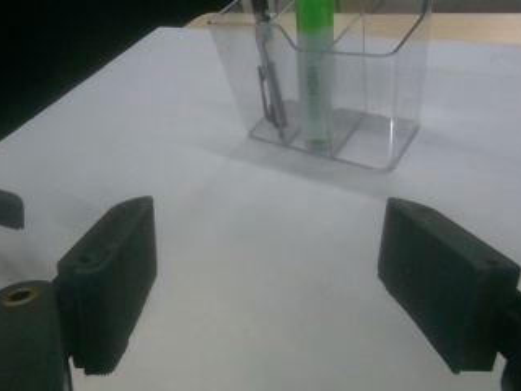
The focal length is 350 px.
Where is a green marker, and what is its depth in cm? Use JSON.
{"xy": [323, 20], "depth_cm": 23.1}
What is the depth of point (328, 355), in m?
0.17
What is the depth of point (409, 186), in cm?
22.8
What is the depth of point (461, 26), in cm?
37.4
